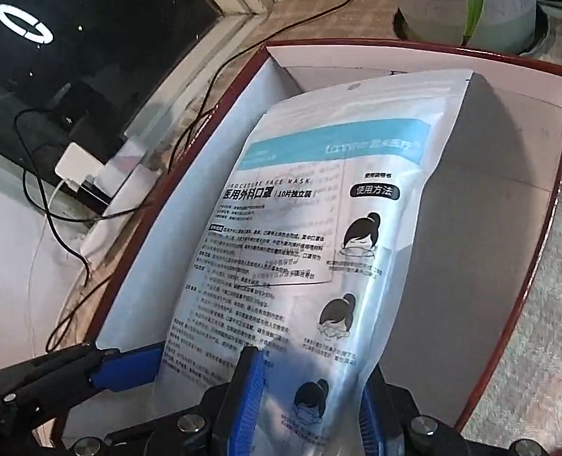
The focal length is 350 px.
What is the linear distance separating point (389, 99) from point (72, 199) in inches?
14.44

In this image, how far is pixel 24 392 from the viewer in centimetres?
11.7

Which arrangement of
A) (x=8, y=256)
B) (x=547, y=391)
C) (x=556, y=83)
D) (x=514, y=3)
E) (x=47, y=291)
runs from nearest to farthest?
(x=556, y=83) < (x=547, y=391) < (x=514, y=3) < (x=8, y=256) < (x=47, y=291)

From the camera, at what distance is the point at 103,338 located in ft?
0.612

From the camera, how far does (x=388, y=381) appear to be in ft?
0.585

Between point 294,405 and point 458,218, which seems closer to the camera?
point 294,405

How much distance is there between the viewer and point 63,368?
5.49 inches

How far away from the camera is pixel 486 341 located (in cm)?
16.0

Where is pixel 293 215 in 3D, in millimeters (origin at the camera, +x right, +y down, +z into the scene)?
(5, -5, 141)

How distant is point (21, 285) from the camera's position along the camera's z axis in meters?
0.338

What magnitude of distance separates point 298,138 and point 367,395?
11.8cm

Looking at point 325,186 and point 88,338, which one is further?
point 88,338

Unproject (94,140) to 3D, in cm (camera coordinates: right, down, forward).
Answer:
(-21.4, -10.5, 35.5)

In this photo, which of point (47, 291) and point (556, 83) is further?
point (47, 291)

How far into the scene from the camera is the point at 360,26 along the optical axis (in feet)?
1.110

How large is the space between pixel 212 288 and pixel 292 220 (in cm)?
4.9

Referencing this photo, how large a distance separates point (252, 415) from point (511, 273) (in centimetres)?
16.2

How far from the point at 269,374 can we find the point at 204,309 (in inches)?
1.92

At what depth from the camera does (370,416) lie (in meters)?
0.078

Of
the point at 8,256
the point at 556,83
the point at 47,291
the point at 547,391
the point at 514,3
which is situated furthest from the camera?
the point at 47,291

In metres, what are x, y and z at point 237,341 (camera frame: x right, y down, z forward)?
(-0.018, 0.045, 0.134)

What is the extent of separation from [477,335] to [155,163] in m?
0.377

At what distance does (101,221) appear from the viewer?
35.4 cm
